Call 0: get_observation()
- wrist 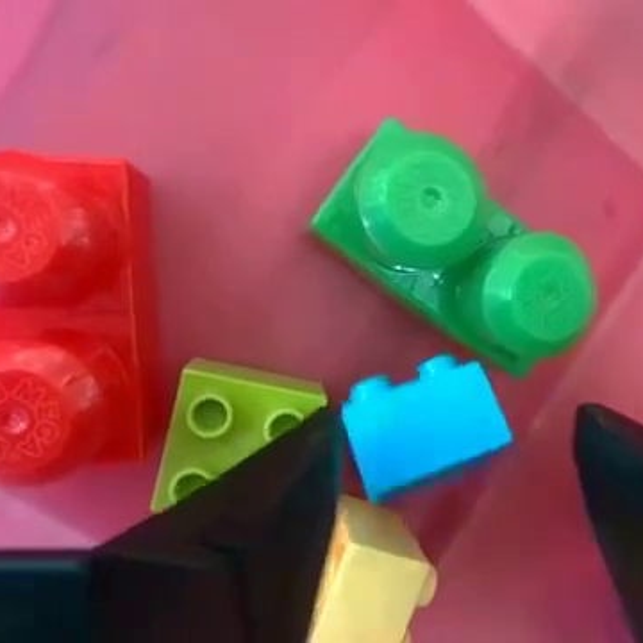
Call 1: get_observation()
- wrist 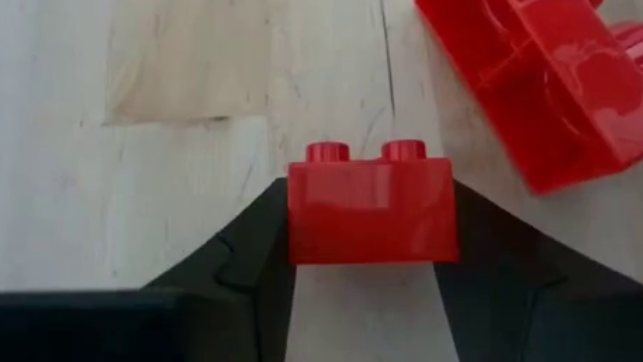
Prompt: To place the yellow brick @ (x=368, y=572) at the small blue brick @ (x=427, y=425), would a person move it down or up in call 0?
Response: up

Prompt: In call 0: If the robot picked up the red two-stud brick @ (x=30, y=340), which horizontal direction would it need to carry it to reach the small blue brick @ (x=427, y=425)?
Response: right

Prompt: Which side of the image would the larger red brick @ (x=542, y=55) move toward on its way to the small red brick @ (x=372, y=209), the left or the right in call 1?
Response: left

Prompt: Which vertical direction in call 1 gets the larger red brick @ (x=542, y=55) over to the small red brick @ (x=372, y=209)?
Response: down

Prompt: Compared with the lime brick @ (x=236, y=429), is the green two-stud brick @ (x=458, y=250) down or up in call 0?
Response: up

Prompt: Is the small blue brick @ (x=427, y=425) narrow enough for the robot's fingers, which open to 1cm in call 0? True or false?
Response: false

